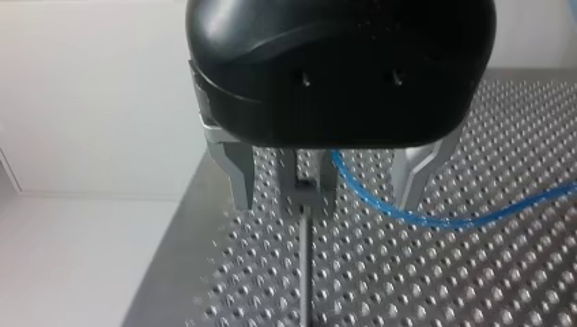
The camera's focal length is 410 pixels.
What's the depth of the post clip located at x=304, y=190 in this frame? 21.7 centimeters.
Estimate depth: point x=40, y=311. 117.5 centimeters.
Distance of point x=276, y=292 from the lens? 31.8 centimeters.
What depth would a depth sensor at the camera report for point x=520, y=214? 38.8 centimeters.
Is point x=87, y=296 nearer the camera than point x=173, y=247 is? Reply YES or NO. NO.
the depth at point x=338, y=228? 37.7 centimeters.
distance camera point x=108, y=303 119.7 centimeters.
